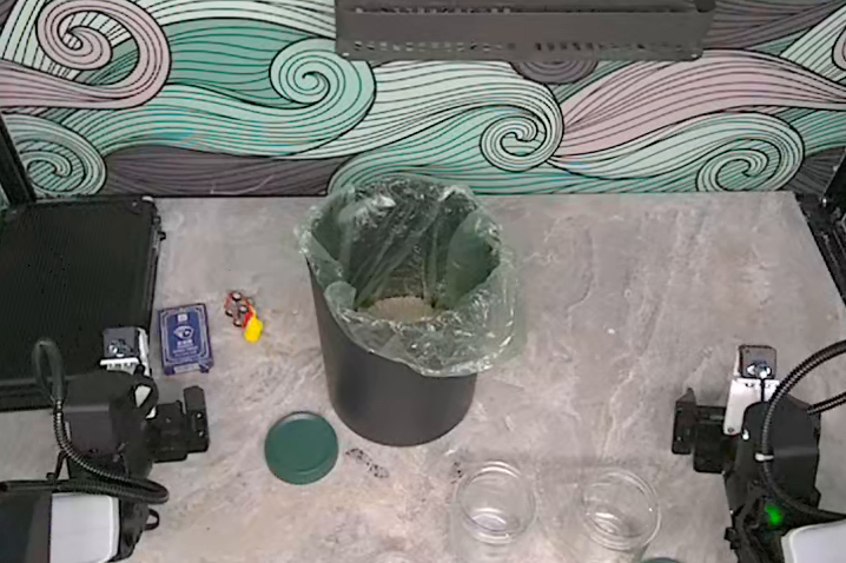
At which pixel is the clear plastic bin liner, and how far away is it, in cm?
(417, 275), 100.9 cm
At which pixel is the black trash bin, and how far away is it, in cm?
(378, 396), 96.0 cm
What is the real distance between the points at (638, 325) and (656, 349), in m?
0.040
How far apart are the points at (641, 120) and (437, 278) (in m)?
0.408
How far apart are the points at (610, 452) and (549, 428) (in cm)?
7.4
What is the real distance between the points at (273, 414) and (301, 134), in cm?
38.7
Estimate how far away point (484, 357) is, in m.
0.832
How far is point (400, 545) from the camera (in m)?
0.909
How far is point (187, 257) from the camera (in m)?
1.170
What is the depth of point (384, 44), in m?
1.059
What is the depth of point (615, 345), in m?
1.074
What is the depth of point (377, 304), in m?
1.045
